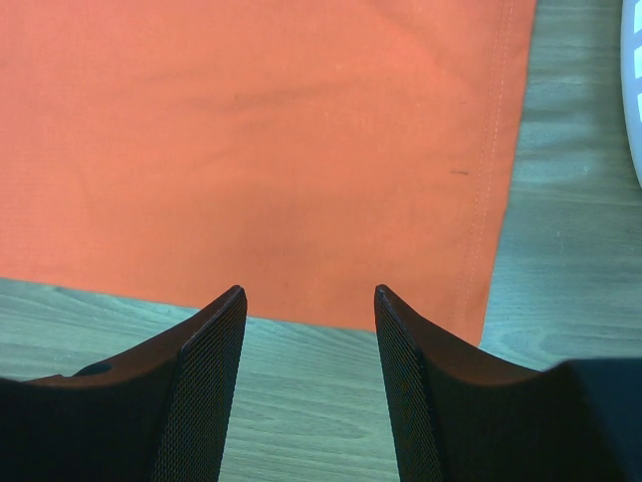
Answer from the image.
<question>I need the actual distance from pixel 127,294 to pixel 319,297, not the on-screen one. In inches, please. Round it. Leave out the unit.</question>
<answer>5</answer>
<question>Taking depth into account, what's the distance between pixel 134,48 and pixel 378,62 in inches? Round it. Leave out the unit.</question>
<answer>6</answer>
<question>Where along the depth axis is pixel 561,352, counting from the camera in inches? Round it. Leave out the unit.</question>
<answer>9</answer>
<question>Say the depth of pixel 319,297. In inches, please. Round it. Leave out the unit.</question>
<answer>10</answer>
